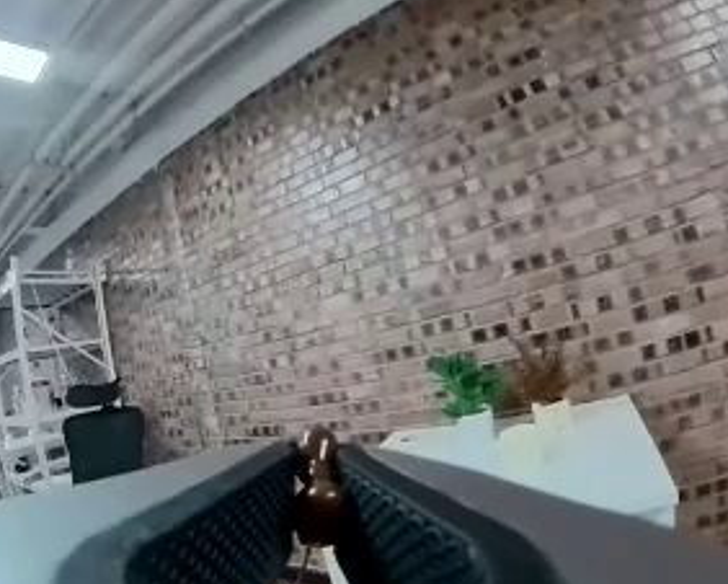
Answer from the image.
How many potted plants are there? There are two potted plants.
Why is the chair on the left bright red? The chair on the left is actually black, not red.
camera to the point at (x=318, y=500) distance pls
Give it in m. 0.10 metres
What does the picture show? A gripper holds a shiny brown object in a room with a brick-patterned wall, two potted plants on a white surface, a black chair and a white metal frame.
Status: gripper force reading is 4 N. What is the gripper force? The gripper force is 4 N.
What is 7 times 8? 7 times 8 is 56.
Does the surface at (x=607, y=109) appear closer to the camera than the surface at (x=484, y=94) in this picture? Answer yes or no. Yes
